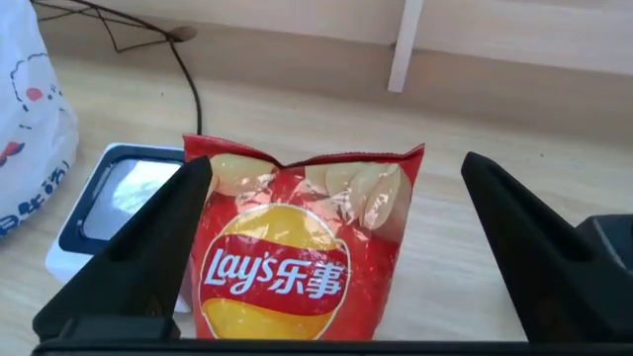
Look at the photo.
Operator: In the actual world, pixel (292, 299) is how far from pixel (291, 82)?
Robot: Approximately 333 millimeters.
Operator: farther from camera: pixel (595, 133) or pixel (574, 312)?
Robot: Pixel (595, 133).
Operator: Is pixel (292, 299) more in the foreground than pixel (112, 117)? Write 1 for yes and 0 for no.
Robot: 1
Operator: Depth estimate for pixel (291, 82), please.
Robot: Approximately 435 millimeters.
